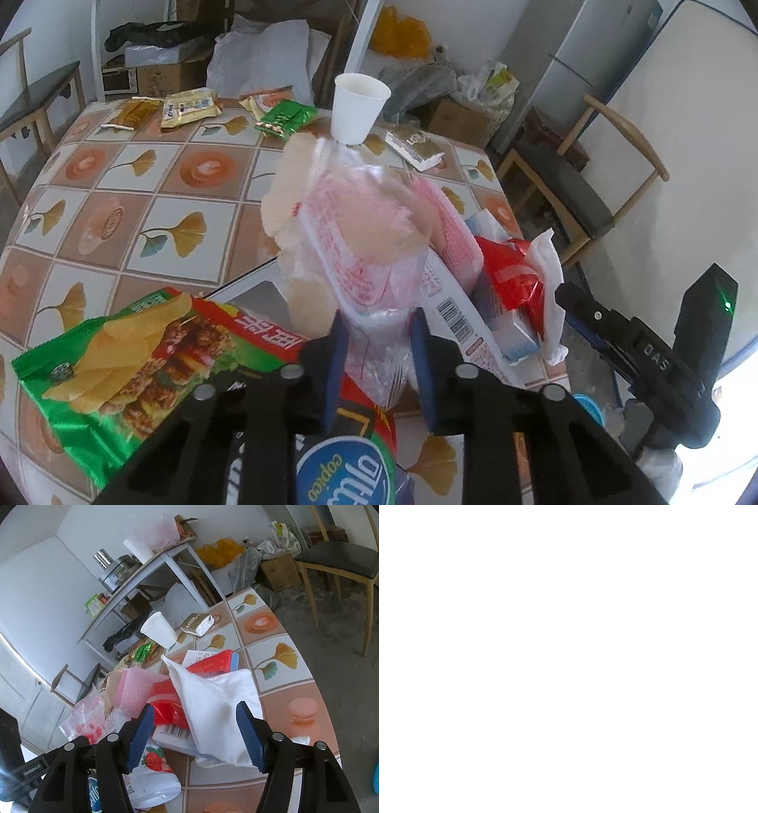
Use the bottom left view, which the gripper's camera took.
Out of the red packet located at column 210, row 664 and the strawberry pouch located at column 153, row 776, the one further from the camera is the red packet.
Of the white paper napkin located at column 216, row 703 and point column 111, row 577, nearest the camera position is the white paper napkin located at column 216, row 703.
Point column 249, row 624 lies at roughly 11.2 inches from the camera.
